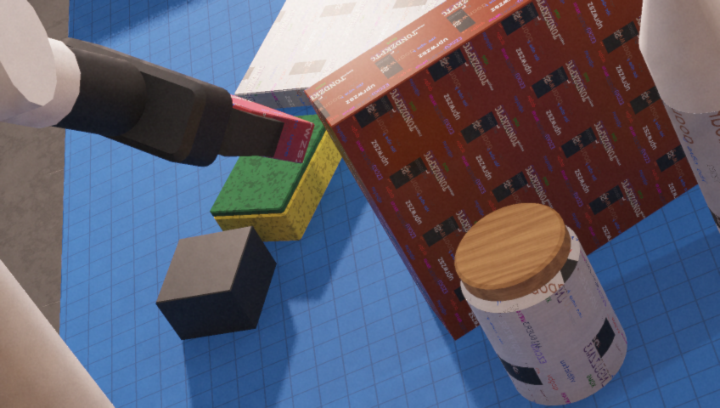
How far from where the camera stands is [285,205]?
1.450 m

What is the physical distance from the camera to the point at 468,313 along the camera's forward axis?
1.305 meters

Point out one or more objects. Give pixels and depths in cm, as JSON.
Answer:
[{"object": "box", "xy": [216, 283], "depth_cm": 140.1}]

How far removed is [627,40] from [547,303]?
0.634 feet

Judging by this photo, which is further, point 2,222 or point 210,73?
point 2,222

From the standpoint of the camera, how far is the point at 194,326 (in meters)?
1.426

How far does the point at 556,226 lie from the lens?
3.856ft

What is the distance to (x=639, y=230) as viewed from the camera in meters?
1.315

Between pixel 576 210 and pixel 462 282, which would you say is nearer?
pixel 462 282

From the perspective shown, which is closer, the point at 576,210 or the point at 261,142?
the point at 261,142

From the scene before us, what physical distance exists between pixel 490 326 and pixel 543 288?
0.155 ft

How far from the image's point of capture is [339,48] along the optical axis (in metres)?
1.602

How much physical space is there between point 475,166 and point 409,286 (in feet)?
0.518

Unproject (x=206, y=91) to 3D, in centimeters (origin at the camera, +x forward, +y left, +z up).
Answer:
(112.5, 9.0, 6.6)

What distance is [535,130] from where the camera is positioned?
1.251 meters

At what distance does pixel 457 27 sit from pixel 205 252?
319 mm

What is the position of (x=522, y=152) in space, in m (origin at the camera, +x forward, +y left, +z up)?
(1.256, -0.107, 0.034)

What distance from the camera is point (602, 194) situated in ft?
4.256
